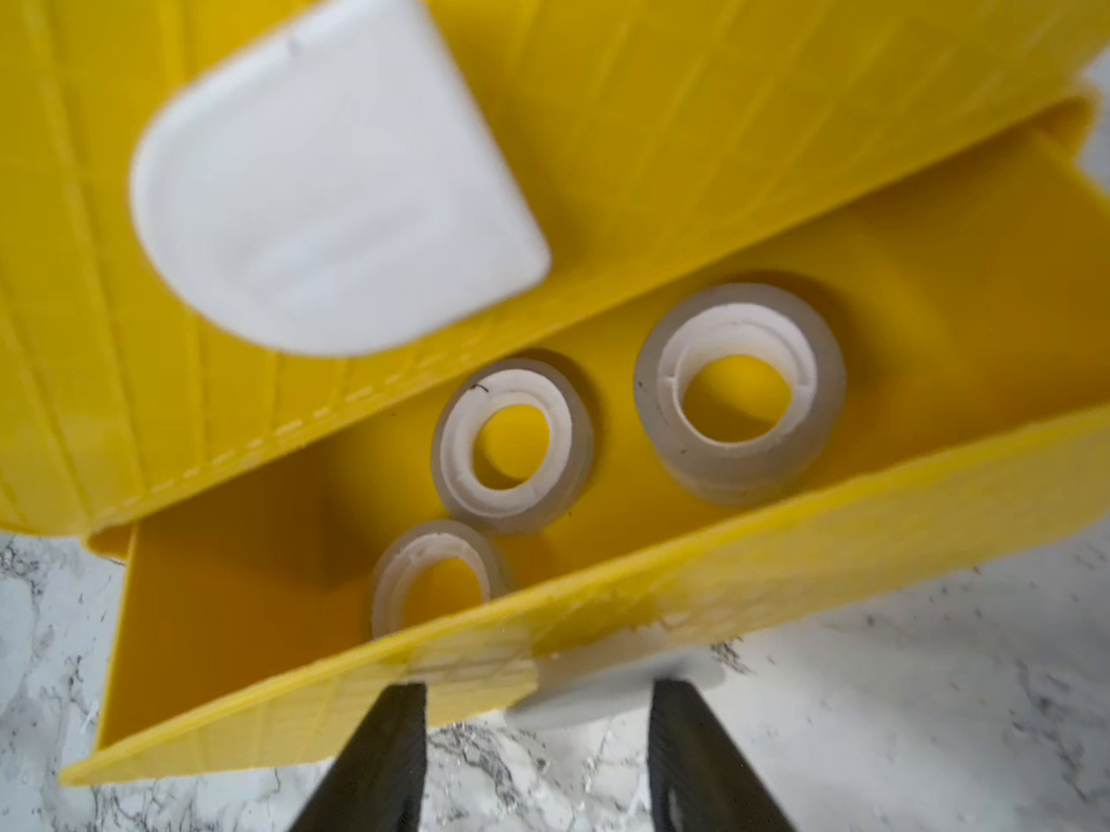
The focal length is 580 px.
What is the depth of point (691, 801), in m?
0.07
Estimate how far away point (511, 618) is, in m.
0.09
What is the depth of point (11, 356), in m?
0.07
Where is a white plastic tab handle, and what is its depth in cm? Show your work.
Position in the image: (329, 209)
Edges: (161, 275), (480, 113)
Apparent size = sqrt((480 - 161)^2 + (275 - 113)^2) = 358 px
True size ≈ 3.6 cm
Depth = focal length * true size / apparent size = 580 * 3.6 / 358 = 5.8 cm
